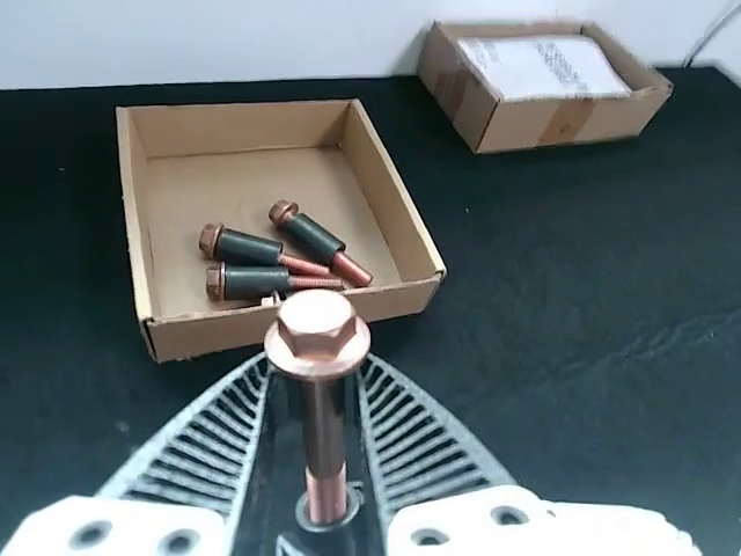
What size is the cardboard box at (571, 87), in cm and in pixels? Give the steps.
Physical size ≈ 20.5 cm
Edge pixels: (427, 87), (672, 87)
Size in the image = 672 - 427 = 245 px
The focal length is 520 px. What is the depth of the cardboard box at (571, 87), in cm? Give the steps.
Distance = focal length * physical size / size in the image = 520 * 20.5 / 245 = 43.5 cm
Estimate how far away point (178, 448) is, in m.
0.088
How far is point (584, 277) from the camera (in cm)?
36.8
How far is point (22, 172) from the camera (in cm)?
32.4
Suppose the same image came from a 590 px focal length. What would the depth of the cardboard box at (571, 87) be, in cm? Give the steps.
Distance = focal length * physical size / size in the image = 590 * 20.5 / 245 = 49.4 cm
